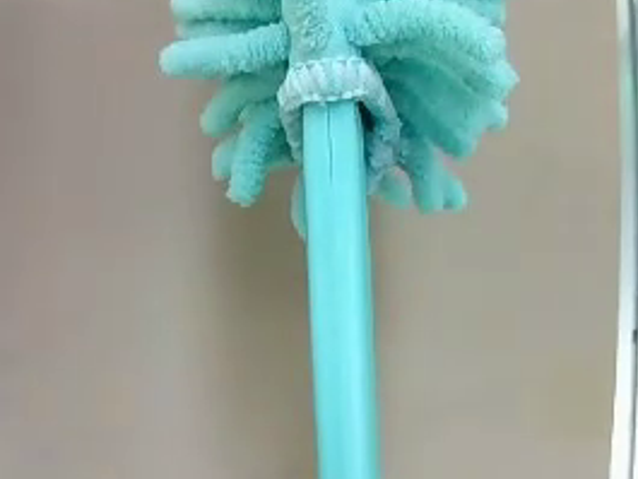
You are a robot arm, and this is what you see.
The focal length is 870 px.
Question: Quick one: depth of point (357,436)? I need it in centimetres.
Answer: 12.7 centimetres

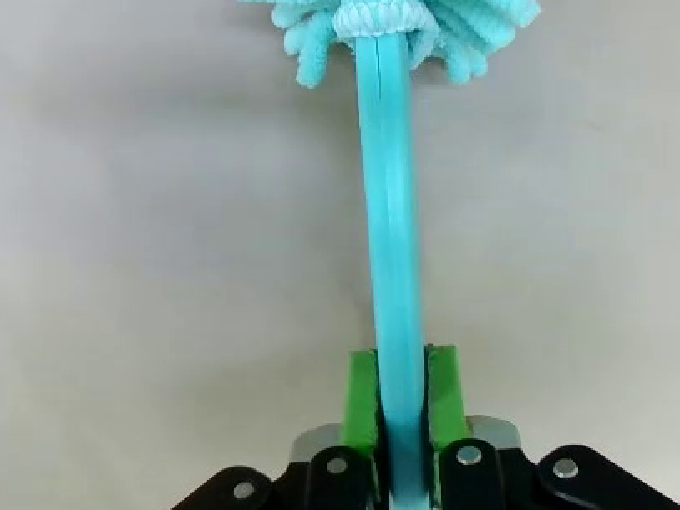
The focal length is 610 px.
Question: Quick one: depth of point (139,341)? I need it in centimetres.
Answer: 19.3 centimetres

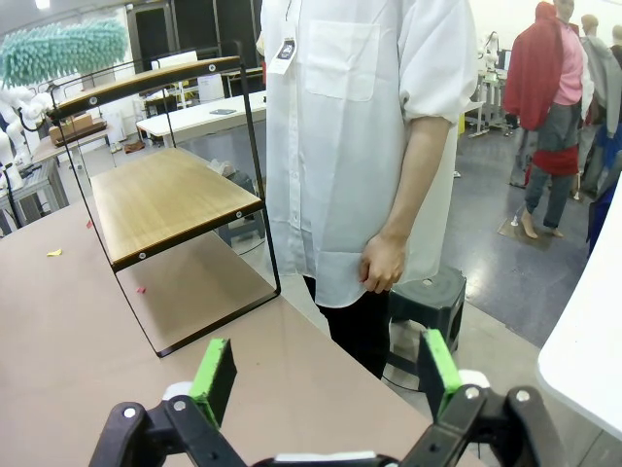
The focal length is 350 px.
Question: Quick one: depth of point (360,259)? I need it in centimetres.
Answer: 69.7 centimetres

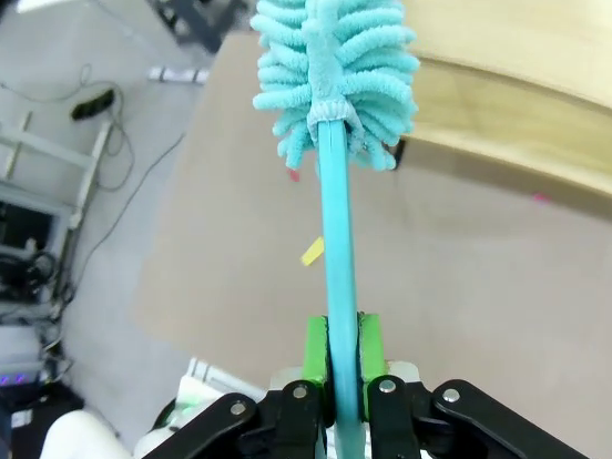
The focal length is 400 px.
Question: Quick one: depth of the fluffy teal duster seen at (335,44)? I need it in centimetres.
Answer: 12.4 centimetres

